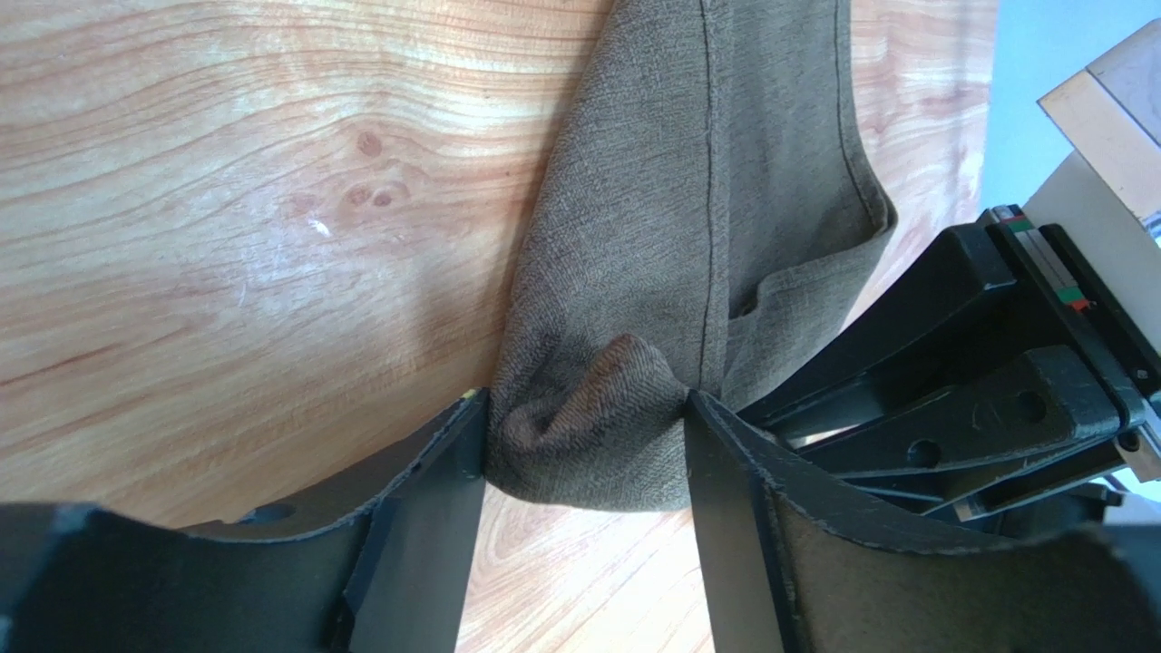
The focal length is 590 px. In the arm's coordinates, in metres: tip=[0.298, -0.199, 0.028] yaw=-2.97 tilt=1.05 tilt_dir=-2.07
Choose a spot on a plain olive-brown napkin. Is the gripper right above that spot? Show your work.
Plain olive-brown napkin: pixel (708, 205)
Going straight down, the gripper lands at: (585, 407)
Error right in the picture ≈ 0.077 m
Error up in the picture ≈ 0.056 m
Picture right, in the arm's axes = (cos(yaw), sin(yaw)) = (cos(-2.97), sin(-2.97)) = (-0.985, -0.171)
Picture up, in the arm's axes = (-sin(yaw), cos(yaw)) = (0.171, -0.985)
Move = error right × picture right + error up × picture up = 0.077 × (-0.985, -0.171) + 0.056 × (0.171, -0.985) = (-0.066, -0.068) m
Target = tip + move = (0.298, -0.199) + (-0.066, -0.068) = (0.232, -0.267) m
Length of the move = √((-0.066)² + (-0.068)²) = 0.095 m
Lined up (within 0.02 m)? 0.095 ≥ 0.02, so no
